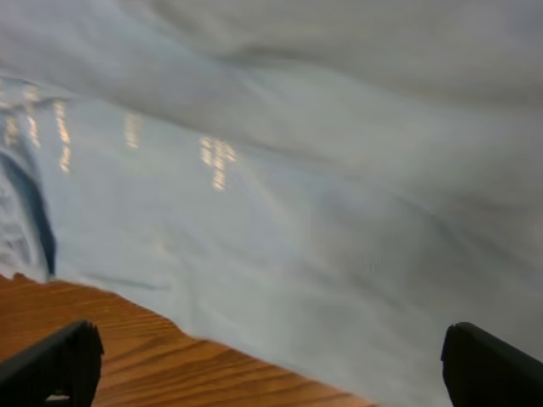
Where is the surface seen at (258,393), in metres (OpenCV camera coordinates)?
(-0.009, 0.126, 0.262)

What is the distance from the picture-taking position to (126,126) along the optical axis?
26.1 centimetres

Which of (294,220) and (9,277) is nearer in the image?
(294,220)

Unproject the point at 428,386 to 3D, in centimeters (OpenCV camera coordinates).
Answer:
(8.7, 10.2, 21.9)

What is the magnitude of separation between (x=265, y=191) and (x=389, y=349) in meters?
0.11

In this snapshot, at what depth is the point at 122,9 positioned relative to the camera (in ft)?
0.81

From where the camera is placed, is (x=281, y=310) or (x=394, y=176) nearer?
(x=394, y=176)

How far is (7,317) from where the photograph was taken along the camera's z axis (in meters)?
0.34

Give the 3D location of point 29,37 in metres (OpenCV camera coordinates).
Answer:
(-0.173, -0.119, 0.278)

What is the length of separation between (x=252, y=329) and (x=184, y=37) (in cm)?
18.6

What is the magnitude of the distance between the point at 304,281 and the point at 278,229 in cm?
3.4

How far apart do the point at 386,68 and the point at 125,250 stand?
0.21 metres

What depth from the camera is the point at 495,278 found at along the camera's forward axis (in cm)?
19.7

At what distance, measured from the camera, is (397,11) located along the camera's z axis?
191 millimetres

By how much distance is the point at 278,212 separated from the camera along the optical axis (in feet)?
0.76

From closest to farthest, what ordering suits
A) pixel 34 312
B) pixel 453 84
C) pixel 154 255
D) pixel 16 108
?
pixel 453 84, pixel 154 255, pixel 16 108, pixel 34 312

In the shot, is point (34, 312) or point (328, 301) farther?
point (34, 312)

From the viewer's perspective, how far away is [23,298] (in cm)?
33.1

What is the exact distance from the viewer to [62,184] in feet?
0.95

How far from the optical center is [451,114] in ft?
0.63

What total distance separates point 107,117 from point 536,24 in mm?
248

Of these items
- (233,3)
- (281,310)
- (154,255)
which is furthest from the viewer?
(154,255)

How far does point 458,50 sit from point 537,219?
0.09 meters
